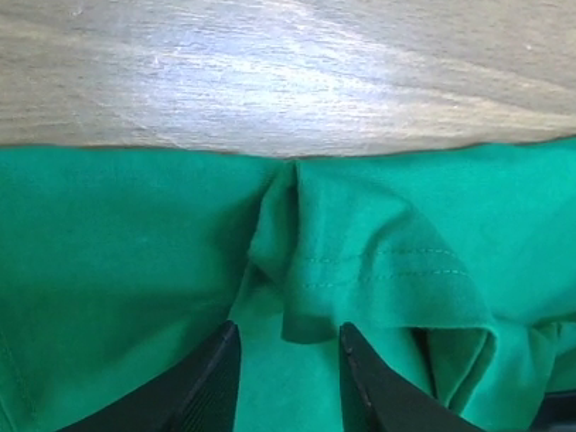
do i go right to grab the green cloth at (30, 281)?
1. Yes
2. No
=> 2
